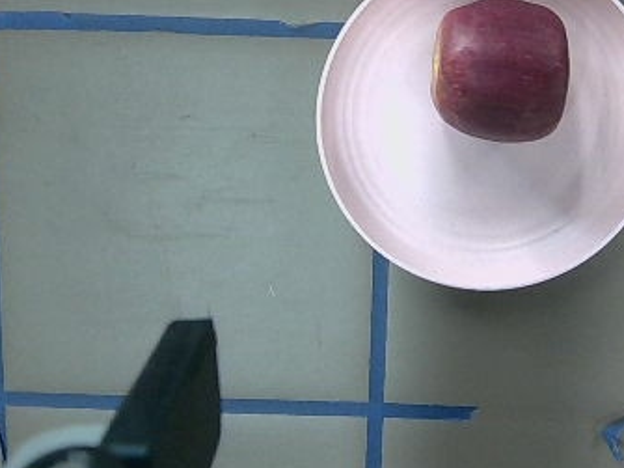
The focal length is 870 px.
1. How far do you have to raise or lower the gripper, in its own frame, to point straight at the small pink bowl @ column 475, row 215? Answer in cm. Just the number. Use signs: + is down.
8.7
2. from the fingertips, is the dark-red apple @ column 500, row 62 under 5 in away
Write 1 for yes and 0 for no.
0
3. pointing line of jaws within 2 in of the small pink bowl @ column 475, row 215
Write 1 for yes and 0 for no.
0
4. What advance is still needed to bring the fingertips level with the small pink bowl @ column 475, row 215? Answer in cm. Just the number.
35.3
